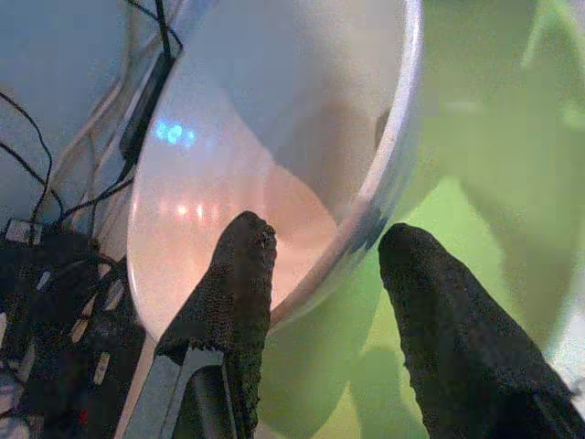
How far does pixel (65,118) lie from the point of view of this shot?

The depth is 0.427 meters.

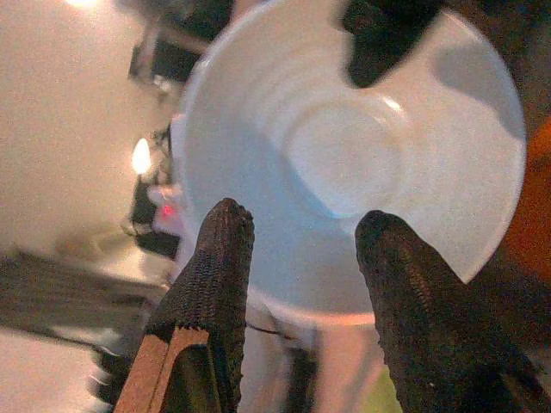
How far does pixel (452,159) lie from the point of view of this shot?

The depth is 0.188 meters.

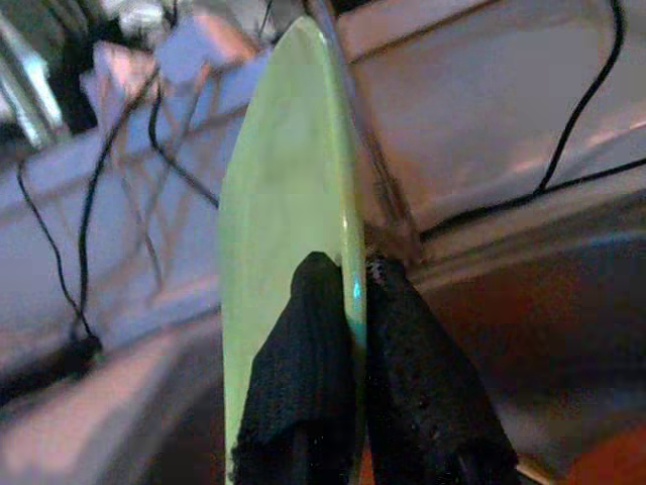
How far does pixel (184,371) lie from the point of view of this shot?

The depth is 0.385 meters.

